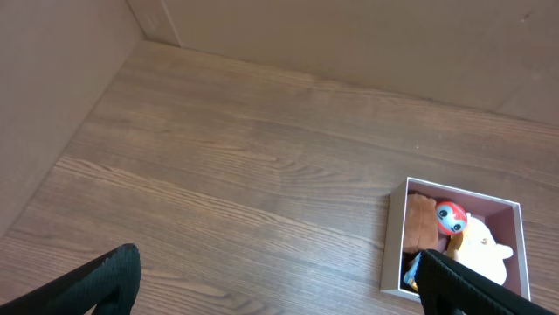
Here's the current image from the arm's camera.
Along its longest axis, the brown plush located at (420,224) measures 0.093 metres.
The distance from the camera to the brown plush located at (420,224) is 0.475 metres.
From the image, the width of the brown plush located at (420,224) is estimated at 0.054 metres.
